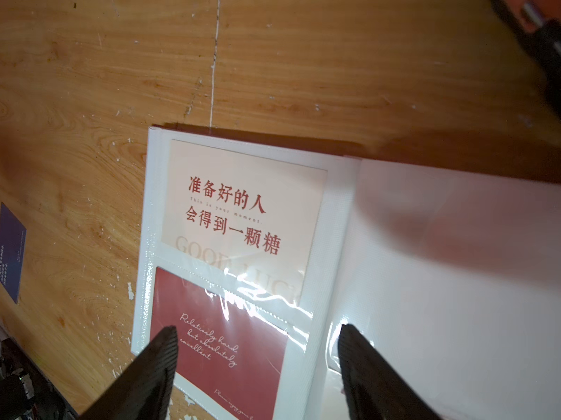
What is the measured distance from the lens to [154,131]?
0.735 feet

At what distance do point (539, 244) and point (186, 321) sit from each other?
9.99 inches

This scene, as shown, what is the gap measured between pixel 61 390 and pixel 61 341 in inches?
3.16

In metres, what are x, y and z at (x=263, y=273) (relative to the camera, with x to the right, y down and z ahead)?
(-0.014, 0.046, 0.184)

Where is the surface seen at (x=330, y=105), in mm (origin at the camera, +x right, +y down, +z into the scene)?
(34, -68, 168)

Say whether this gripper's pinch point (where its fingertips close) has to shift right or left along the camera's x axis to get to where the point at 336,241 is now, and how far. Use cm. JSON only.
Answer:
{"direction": "right", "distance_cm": 4.4}

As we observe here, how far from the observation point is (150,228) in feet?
0.764

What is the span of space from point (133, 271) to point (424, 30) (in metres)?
0.325

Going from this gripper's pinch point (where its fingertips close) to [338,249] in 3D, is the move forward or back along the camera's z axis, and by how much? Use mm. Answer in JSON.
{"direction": "forward", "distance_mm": 64}

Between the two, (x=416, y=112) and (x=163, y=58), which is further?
(x=163, y=58)

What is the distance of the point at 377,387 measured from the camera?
70 millimetres

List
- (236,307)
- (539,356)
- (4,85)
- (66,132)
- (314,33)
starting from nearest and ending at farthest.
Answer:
1. (539,356)
2. (314,33)
3. (236,307)
4. (66,132)
5. (4,85)

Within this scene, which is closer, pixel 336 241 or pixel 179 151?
pixel 336 241

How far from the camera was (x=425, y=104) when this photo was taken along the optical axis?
149mm

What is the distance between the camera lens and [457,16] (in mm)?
141

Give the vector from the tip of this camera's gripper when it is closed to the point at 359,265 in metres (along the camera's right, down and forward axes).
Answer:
(0.057, -0.016, 0.060)

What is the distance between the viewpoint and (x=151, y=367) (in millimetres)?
71

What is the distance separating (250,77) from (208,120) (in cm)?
5.0

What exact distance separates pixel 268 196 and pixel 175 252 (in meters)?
0.113

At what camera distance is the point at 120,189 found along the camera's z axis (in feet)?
0.842

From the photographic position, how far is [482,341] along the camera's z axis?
0.454ft

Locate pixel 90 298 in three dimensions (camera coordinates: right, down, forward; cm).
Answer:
(-25.5, 11.1, 29.6)

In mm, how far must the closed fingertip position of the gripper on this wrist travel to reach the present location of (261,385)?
130

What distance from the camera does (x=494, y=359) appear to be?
0.450 feet

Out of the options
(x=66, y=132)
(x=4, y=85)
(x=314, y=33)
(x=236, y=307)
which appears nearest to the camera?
(x=314, y=33)

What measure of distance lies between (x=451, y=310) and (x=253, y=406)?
0.167 metres

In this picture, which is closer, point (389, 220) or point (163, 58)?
point (389, 220)
